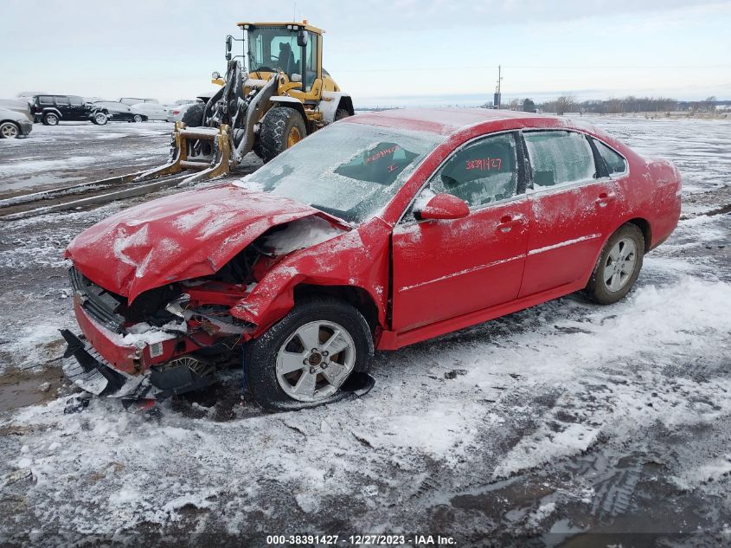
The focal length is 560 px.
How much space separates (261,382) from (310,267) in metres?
0.68

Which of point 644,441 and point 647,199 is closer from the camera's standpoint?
point 644,441

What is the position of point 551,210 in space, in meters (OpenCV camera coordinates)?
(1.30, -0.44, 3.94)

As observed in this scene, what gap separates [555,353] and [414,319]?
1169 mm

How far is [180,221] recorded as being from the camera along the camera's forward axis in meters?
3.22

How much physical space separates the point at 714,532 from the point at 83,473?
2847 millimetres

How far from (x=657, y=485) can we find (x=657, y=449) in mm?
298

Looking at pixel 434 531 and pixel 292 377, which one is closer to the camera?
pixel 434 531

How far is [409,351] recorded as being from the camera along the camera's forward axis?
401cm

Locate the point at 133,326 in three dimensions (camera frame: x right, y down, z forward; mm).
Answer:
(-1222, 278, 2961)

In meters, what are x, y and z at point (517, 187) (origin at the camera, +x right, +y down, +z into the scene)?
(1.04, -0.59, 3.82)

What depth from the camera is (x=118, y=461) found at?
2773 millimetres

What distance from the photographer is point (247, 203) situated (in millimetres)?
3426

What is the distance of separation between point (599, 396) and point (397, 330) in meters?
1.28

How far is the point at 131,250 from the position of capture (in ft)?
10.0

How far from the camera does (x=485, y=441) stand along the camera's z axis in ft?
9.73

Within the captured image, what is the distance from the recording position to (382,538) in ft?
7.72

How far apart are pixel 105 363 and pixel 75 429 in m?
0.37

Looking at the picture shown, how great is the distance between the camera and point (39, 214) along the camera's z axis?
812 cm

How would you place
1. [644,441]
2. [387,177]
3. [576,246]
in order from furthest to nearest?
[576,246], [387,177], [644,441]

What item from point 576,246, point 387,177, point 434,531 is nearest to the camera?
point 434,531

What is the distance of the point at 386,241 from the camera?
3.24 m

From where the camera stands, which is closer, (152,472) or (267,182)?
(152,472)
